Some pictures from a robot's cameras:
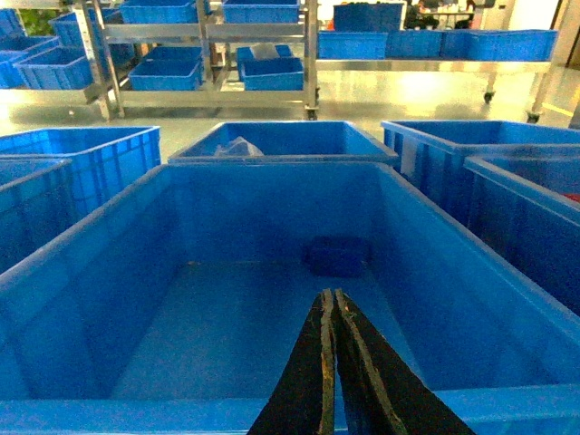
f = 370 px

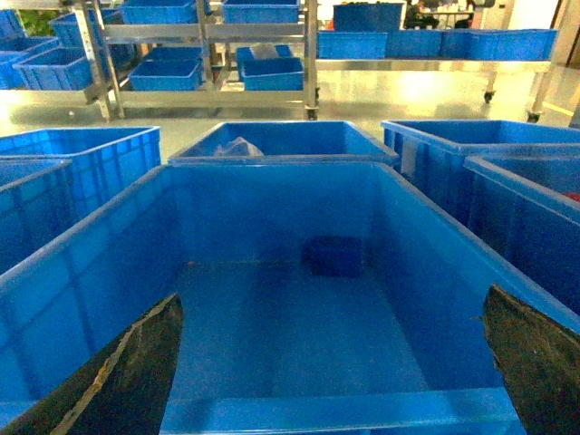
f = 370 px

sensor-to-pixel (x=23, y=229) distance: 45.4 centimetres
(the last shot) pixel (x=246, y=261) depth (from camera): 56.9 centimetres
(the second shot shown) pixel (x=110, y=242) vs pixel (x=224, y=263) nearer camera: pixel (x=110, y=242)
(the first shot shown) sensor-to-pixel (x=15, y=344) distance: 21.8 centimetres
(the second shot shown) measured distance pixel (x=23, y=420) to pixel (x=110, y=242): 30.9 centimetres
